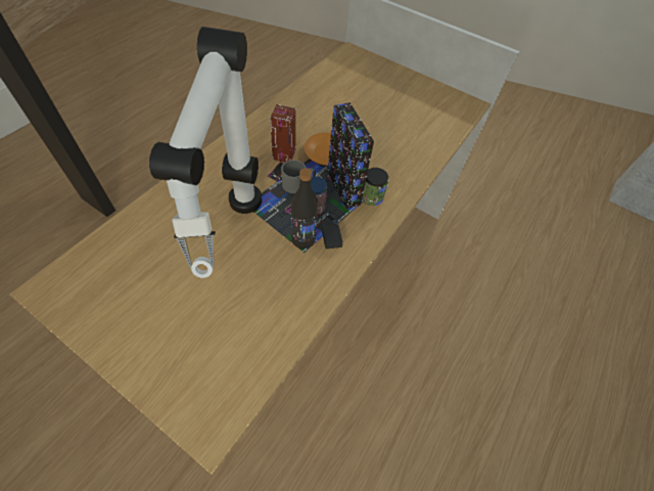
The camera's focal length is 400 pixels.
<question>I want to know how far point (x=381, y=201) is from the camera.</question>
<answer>1.37 m</answer>
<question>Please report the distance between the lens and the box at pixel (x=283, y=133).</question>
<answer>1.36 m</answer>
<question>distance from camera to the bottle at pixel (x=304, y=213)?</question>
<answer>1.11 m</answer>
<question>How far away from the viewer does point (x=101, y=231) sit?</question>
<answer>1.25 m</answer>
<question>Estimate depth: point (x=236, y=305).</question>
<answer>1.14 m</answer>
